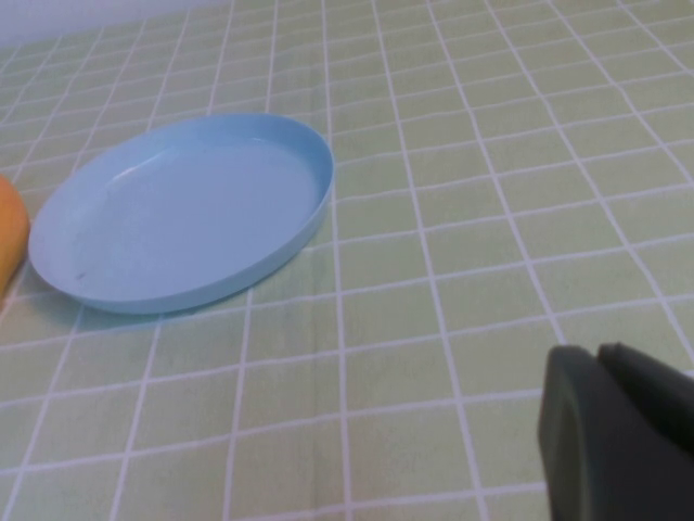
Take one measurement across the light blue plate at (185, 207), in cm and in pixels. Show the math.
Actual span ≈ 18.0 cm
Opposite edges: (33, 266), (333, 166)
Span in pixels = sqrt((333 - 33)^2 + (266 - 166)^2) = 316 px
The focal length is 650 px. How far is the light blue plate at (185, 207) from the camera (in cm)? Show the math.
Distance = focal length * actual span / span in pixels = 650 * 18.0 / 316 = 37.0 cm
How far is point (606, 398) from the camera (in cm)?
9.4
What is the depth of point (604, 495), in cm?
6.9
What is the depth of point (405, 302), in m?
0.321
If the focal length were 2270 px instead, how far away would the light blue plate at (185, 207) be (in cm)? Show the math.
Distance = focal length * actual span / span in pixels = 2270 * 18.0 / 316 = 129.3 cm
